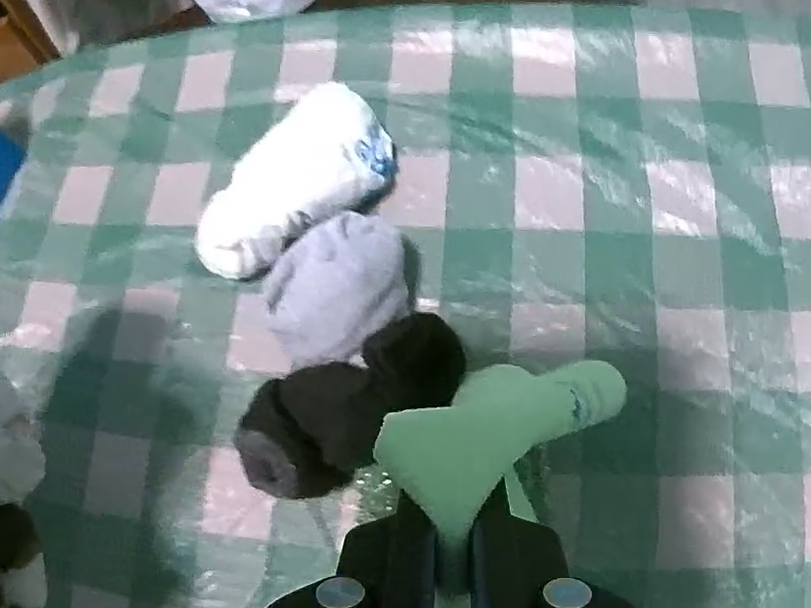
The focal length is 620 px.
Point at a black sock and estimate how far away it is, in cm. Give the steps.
Pixel: (353, 423)
Edges: (243, 465), (466, 357)
Apparent size = √((466 − 243)² + (465 − 357)²) = 248 px
Actual size ≈ 8.6 cm
Depth = focal length × actual size ÷ apparent size = 620 × 8.6 ÷ 248 = 21.5 cm
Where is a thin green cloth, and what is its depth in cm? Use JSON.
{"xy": [474, 453], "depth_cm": 11.0}
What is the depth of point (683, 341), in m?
0.235
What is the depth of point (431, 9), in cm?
28.6
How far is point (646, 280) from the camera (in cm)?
24.5
